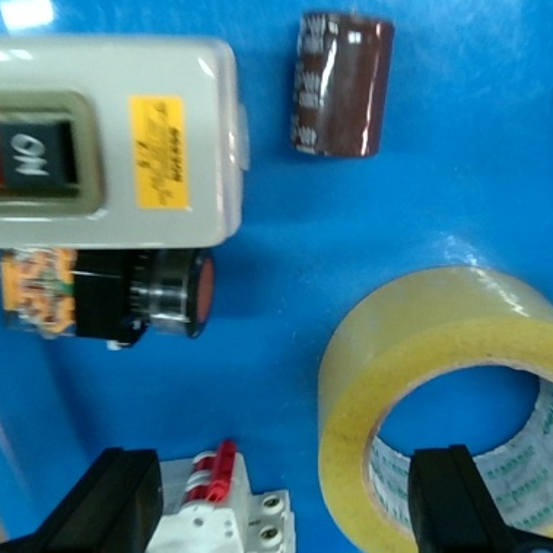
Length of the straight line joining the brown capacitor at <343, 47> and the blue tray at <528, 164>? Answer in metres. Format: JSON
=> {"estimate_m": 0.085}
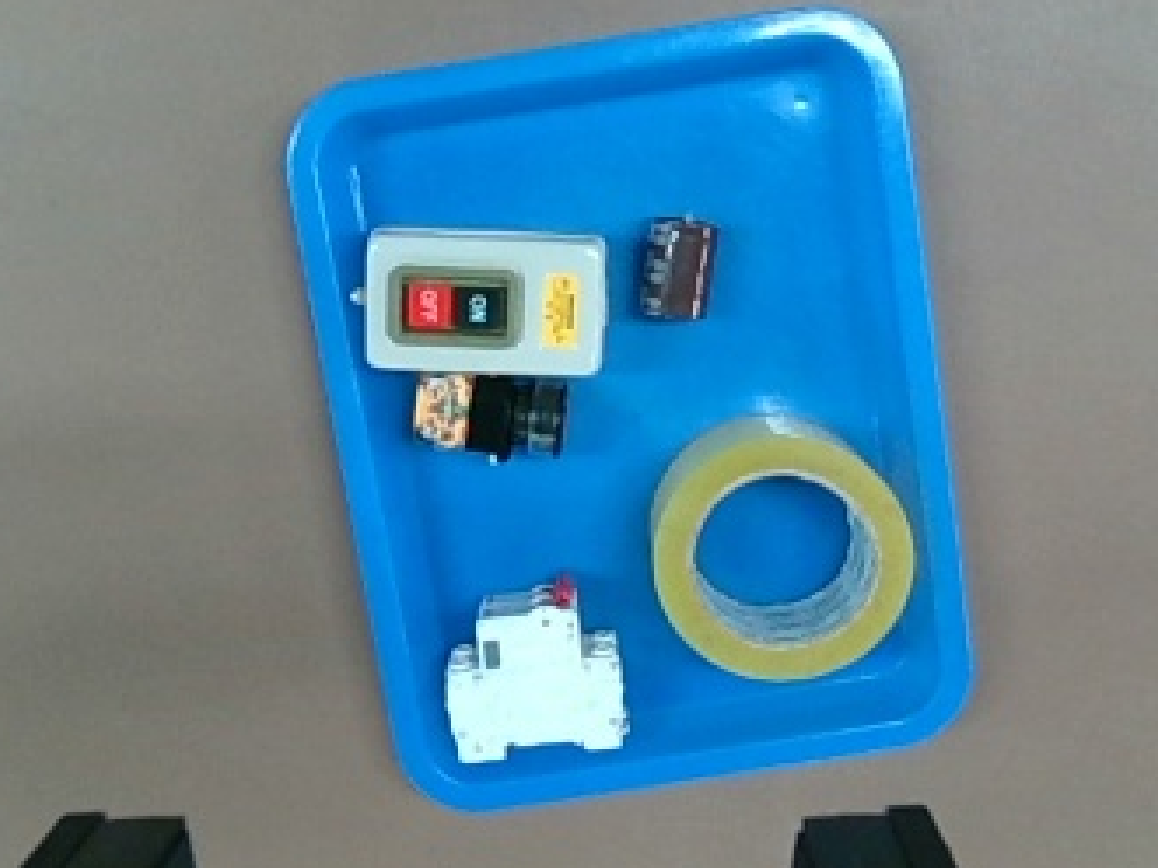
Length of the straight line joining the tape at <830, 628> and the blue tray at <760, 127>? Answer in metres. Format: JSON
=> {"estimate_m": 0.223}
